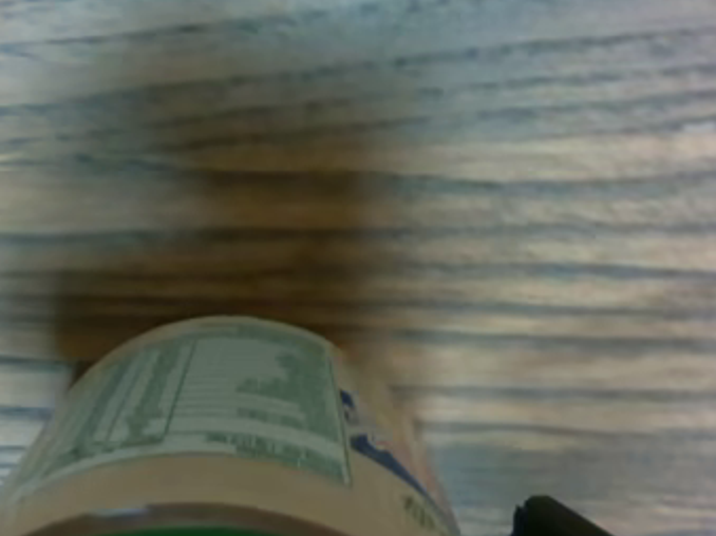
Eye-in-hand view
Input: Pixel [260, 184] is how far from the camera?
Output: Its depth is about 11.1cm.
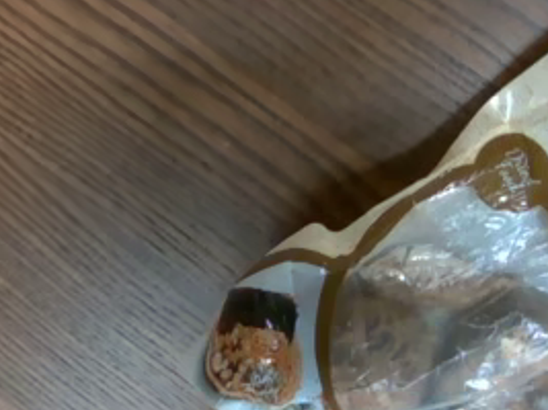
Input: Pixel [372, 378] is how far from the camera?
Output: Its depth is about 20.6cm.
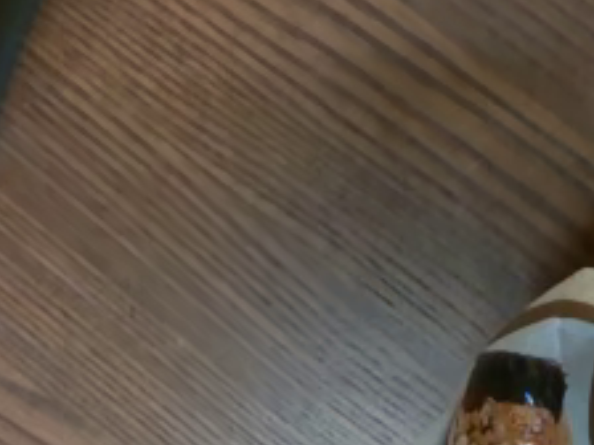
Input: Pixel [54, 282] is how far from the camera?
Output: Its depth is about 28.5cm.
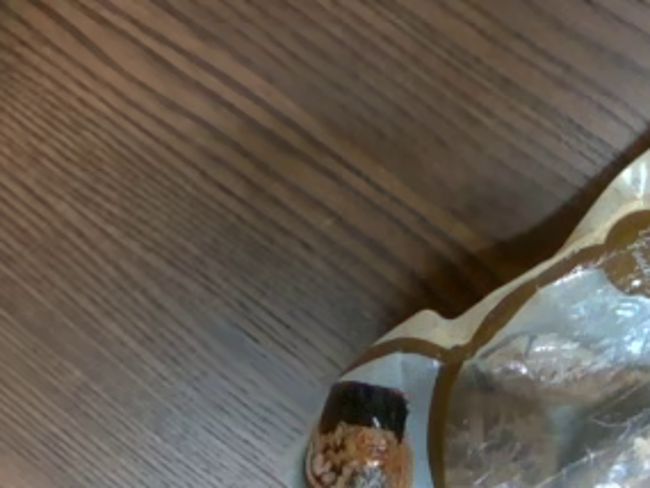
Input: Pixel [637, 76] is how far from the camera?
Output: Its depth is about 20.4cm.
